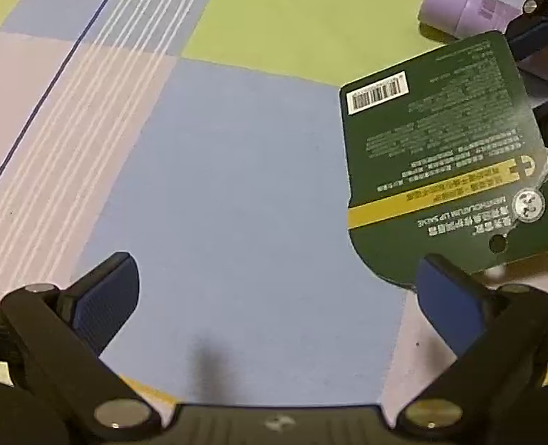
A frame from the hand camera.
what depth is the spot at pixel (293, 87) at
27.9 centimetres.

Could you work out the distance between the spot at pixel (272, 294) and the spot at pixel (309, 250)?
2.6 centimetres.

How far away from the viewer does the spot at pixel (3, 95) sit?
29.9 centimetres.

